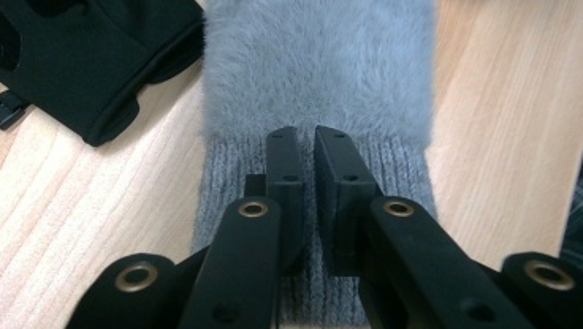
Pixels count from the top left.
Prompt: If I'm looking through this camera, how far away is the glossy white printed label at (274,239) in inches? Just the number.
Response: glossy white printed label not found

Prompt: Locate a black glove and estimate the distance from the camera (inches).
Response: (65,45), 5.7 inches

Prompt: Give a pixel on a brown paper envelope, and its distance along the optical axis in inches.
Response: can't see any brown paper envelope

